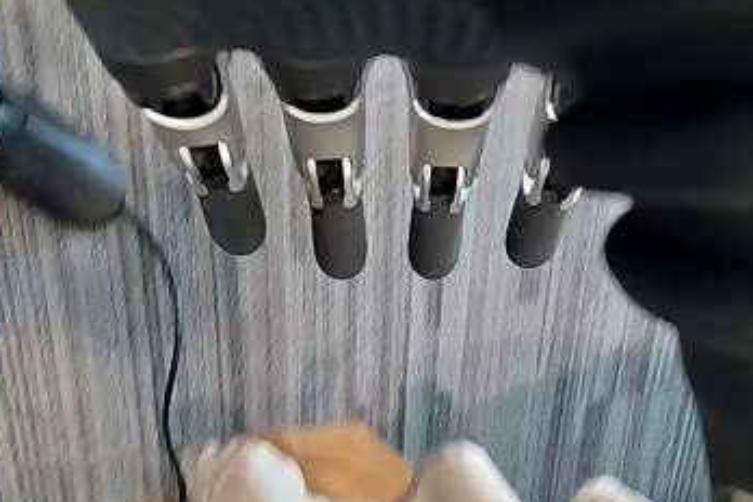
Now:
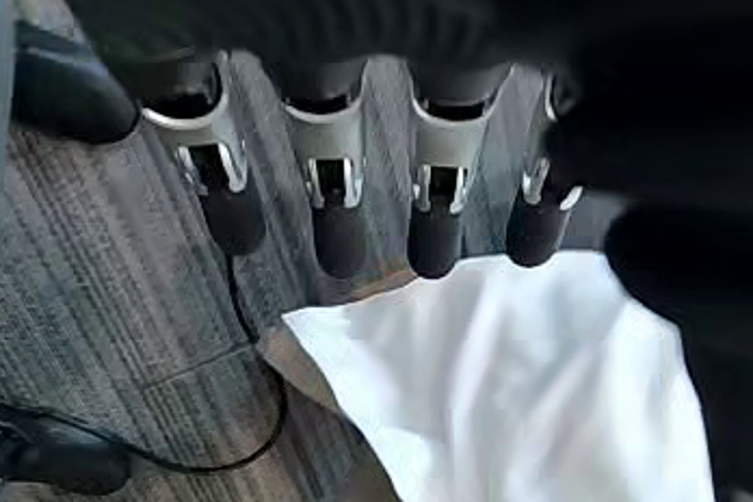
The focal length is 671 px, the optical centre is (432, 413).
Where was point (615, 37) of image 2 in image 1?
on the gripper
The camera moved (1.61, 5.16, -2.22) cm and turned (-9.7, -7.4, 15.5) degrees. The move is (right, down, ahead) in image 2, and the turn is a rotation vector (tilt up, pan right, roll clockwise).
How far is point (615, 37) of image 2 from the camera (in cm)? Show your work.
Match in image 1: it moves with the camera, so can't triangulate
Depth by eye ≈ 6.1 cm
